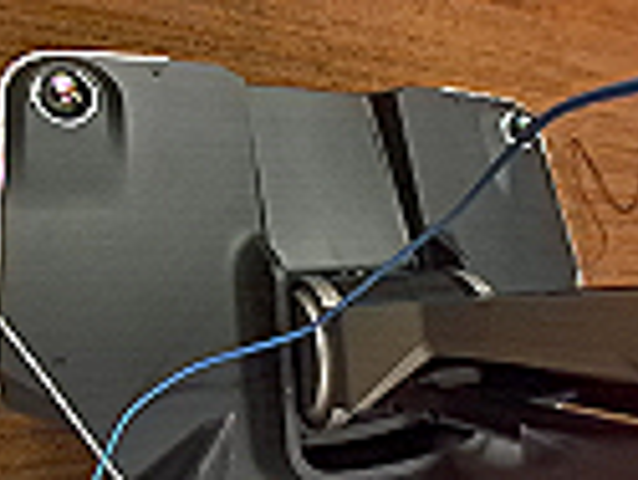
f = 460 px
Query: The spot at (518, 247) nearer to the lens than the spot at (206, 314)? (yes/no)
Result: No
Query: depth check: the spot at (308, 28) vs the spot at (79, 99), which is farther
Result: It's the spot at (308, 28).
Query: Find the distance between the spot at (191, 247) and the camera.
Result: About 41.9cm.
